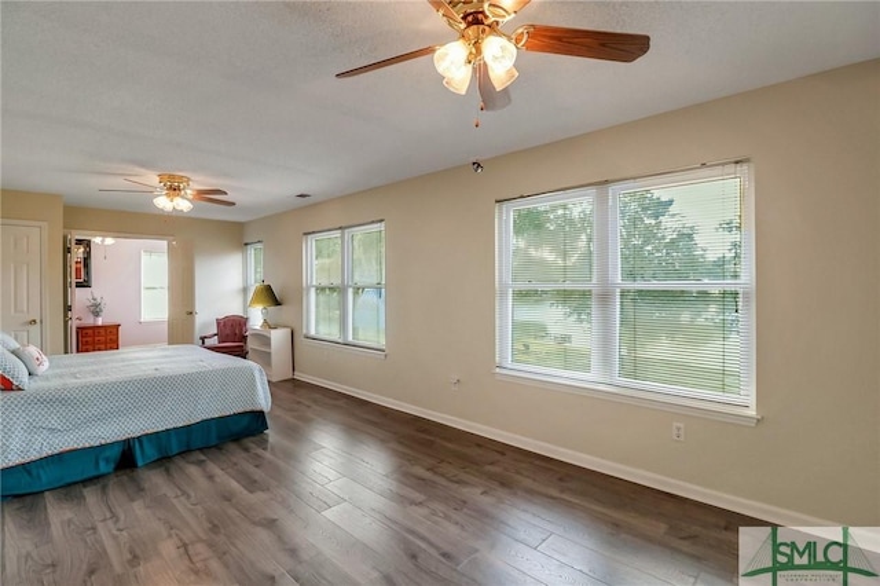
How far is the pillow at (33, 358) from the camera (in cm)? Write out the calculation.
Edge pixels: (20, 346), (42, 374)
Actual size ≈ 27.5 cm
Size in pixels = √((42 - 20)² + (374 - 346)²) = 36 px
Focal length ≈ 420 px
Distance = focal length · actual size / size in pixels = 420 · 27.5 / 36 = 320.8 cm
